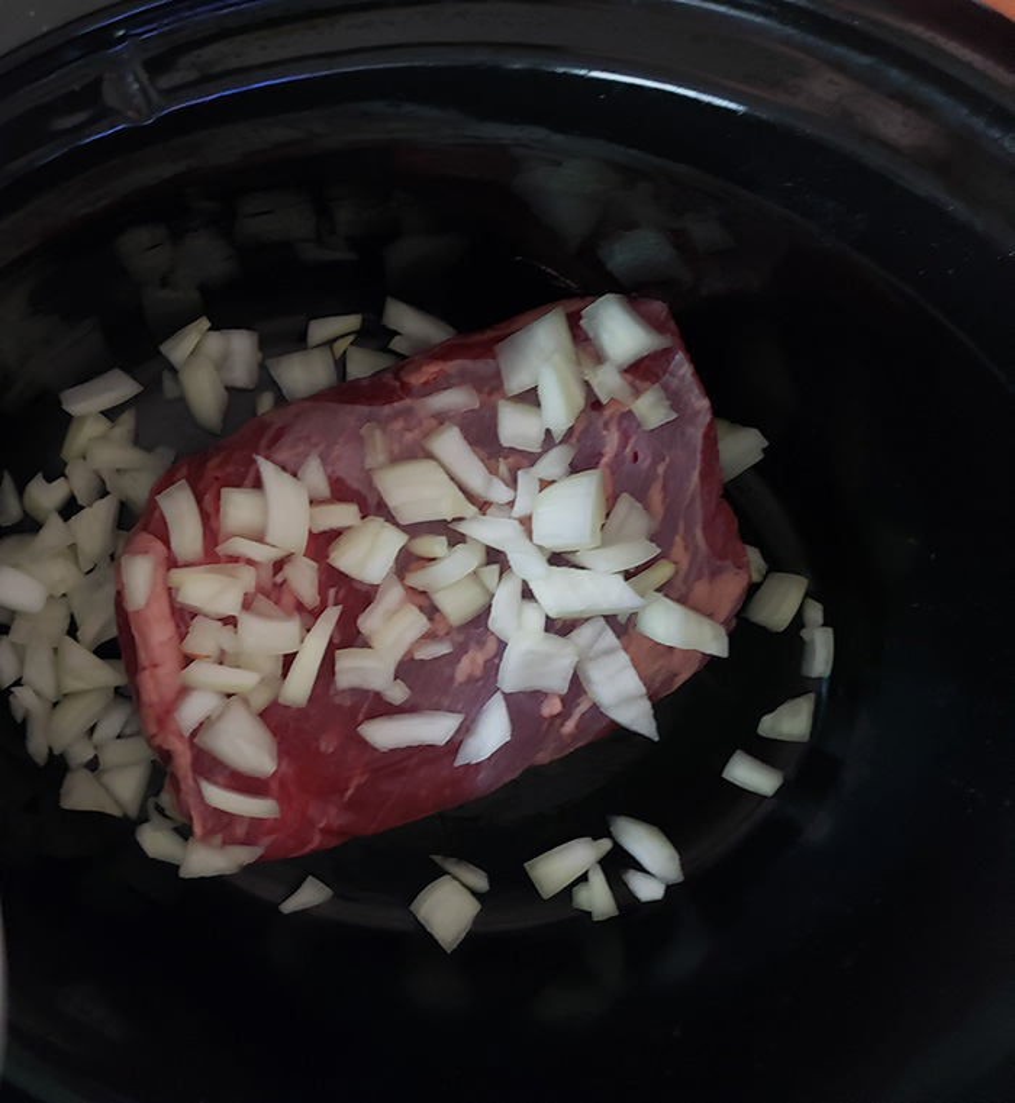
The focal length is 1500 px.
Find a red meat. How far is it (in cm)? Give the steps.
Position in the image: (457, 679)
Opposite edges: (166, 766), (709, 409)
Apparent size = sqrt((709 - 166)^2 + (766 - 409)^2) = 650 px
Actual size: about 16.1 cm
Distance = focal length * actual size / apparent size = 1500 * 16.1 / 650 = 37.2 cm
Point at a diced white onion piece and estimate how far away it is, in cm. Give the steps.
Position in the image: (612, 679)
Opposite edges: (582, 625), (648, 738)
Apparent size = sqrt((648 - 582)^2 + (738 - 625)^2) = 131 px
Actual size: about 3.3 cm
Distance = focal length * actual size / apparent size = 1500 * 3.3 / 131 = 37.8 cm
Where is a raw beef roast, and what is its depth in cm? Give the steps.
Position in the image: (409, 622)
Opposite edges: (148, 735), (709, 422)
Apparent size = sqrt((709 - 148)^2 + (735 - 422)^2) = 642 px
Actual size: about 15.7 cm
Distance = focal length * actual size / apparent size = 1500 * 15.7 / 642 = 36.7 cm
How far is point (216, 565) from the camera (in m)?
0.355
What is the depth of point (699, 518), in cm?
38.5
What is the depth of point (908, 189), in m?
0.349
